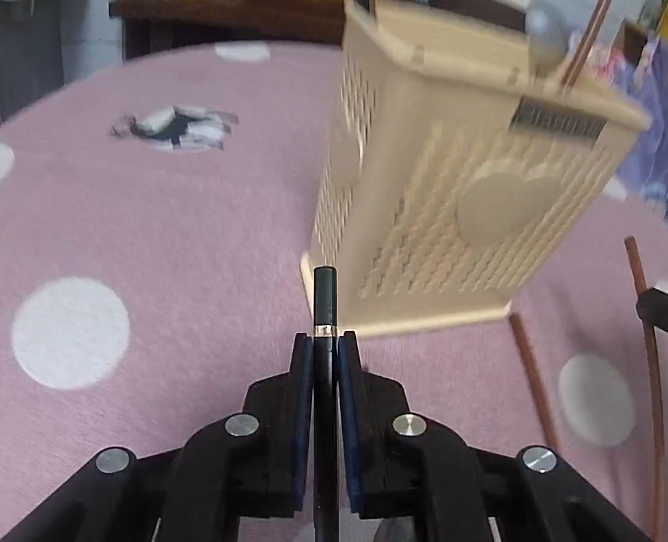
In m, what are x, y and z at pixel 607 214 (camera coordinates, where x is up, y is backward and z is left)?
(0.057, -0.393, -0.306)

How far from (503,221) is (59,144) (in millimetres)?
337

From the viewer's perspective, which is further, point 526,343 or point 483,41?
point 526,343

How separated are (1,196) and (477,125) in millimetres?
316

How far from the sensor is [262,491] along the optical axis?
65 mm

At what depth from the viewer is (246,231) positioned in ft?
0.885

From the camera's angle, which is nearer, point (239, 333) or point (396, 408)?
point (396, 408)

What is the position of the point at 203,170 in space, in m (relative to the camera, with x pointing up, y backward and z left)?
(0.075, -0.301, 0.099)

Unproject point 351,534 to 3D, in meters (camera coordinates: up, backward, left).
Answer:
(-0.119, -0.161, -0.008)

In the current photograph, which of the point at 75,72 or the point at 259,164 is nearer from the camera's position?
the point at 259,164

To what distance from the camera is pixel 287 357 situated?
0.218 meters

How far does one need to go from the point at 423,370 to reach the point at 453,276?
5.6cm

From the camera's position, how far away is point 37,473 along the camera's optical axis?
14.1 centimetres

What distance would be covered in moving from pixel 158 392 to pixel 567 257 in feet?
1.070

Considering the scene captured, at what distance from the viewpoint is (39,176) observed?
10.24 inches

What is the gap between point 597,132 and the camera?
146mm

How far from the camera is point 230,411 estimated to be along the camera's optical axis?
0.190m

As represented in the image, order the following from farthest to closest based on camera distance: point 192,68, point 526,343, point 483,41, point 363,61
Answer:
point 192,68 → point 526,343 → point 483,41 → point 363,61

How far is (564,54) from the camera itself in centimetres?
18.5

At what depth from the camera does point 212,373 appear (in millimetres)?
201

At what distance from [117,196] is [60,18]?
76.6cm

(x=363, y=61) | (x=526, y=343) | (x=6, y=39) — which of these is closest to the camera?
(x=363, y=61)

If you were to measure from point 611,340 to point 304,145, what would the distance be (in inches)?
11.82
